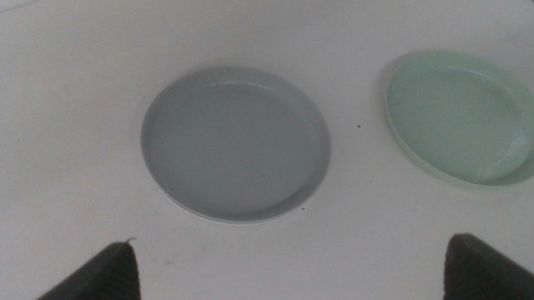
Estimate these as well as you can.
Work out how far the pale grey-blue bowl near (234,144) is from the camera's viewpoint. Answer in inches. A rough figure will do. 20 in
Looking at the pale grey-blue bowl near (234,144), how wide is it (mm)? 185 mm
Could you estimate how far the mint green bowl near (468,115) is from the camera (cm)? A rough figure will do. 57 cm
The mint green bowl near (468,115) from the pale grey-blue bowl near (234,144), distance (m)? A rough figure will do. 0.27 m
